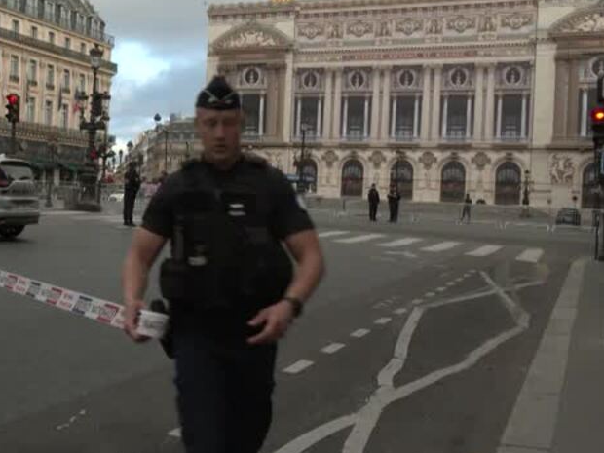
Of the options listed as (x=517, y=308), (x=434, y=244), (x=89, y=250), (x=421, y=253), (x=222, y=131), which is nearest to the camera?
(x=222, y=131)

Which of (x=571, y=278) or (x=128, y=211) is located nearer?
(x=571, y=278)

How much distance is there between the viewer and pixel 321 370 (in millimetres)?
7171

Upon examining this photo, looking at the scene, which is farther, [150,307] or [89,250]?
[89,250]

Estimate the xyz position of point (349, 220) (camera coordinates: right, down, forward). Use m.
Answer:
(2.07, -0.27, 40.71)

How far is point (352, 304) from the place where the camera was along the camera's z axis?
11.1 meters

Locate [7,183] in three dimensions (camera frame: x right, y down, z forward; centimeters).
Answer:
(-552, -80, 1630)

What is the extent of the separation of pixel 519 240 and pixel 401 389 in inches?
968

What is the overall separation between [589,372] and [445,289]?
250 inches

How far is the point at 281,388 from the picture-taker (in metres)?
6.46

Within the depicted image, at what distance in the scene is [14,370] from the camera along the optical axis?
6.32m

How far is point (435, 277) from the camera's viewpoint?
15.4 meters

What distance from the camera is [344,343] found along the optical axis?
841 cm

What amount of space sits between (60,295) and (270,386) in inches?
90.9

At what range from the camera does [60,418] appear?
5258mm

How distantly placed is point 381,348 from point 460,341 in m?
1.09

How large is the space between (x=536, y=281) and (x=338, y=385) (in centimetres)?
989

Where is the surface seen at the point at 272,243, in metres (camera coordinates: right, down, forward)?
(-0.10, 0.06, 3.11)

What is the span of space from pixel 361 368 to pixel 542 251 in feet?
58.3

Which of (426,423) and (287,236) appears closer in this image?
(287,236)

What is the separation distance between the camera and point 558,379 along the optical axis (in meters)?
6.92

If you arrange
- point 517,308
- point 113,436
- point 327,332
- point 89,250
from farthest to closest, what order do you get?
point 89,250 → point 517,308 → point 327,332 → point 113,436

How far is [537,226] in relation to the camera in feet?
168
